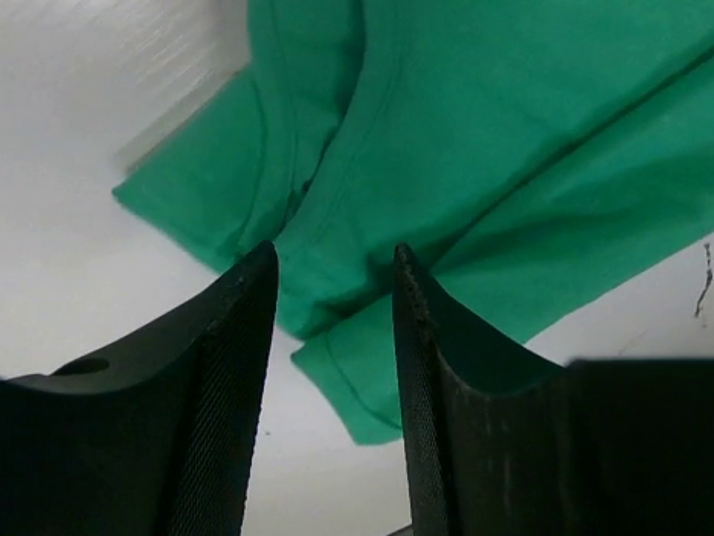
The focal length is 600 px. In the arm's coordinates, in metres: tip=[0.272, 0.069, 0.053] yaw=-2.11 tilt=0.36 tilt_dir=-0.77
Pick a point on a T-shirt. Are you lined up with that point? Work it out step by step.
T-shirt: pixel (546, 34)
Going straight down, the gripper lands at: (326, 187)
Gap right in the picture ≈ 0.060 m
Gap up in the picture ≈ 0.043 m
Picture right, in the arm's axes = (cos(yaw), sin(yaw)) = (cos(-2.11), sin(-2.11)) = (-0.513, -0.858)
Picture up, in the arm's axes = (-sin(yaw), cos(yaw)) = (0.858, -0.513)
Move = gap right · picture right + gap up · picture up = 0.060 · (-0.513, -0.858) + 0.043 · (0.858, -0.513) = (0.006, -0.074) m
New position = tip + move = (0.272, 0.069) + (0.006, -0.074) = (0.278, -0.005) m
Distance to move = √(0.006² + (-0.074)²) = 0.074 m
Lined up (within 0.02 m)? 0.074 ≥ 0.02, so no
